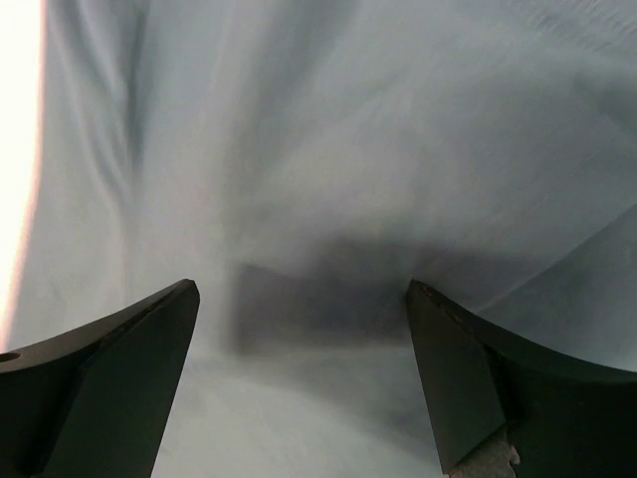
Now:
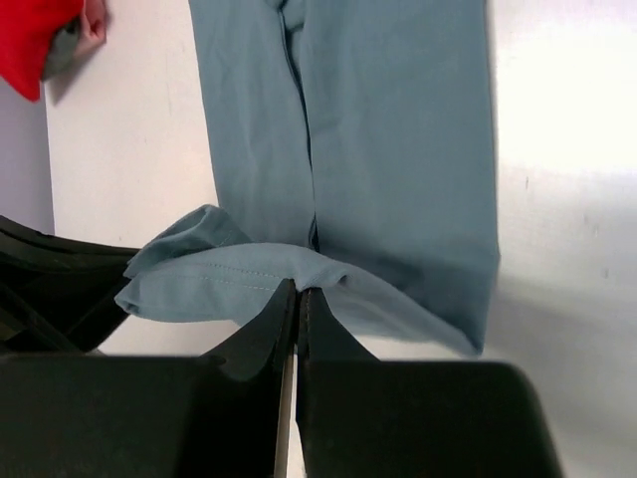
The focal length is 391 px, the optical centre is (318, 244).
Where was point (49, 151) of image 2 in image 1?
out of view
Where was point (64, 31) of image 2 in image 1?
out of view
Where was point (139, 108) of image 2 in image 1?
out of view
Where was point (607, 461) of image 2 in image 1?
out of view
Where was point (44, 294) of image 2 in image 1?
moved
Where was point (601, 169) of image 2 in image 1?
out of view
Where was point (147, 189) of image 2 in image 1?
out of view
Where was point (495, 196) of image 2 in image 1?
out of view
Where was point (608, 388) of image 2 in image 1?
out of view
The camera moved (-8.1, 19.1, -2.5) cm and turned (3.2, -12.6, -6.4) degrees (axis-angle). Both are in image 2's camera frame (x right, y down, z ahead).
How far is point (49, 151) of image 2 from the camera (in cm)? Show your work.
Match in image 1: out of view, so can't triangulate
Estimated depth ≈ 67.5 cm
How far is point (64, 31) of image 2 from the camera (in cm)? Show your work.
Match in image 1: out of view, so can't triangulate
Estimated depth ≈ 45.5 cm
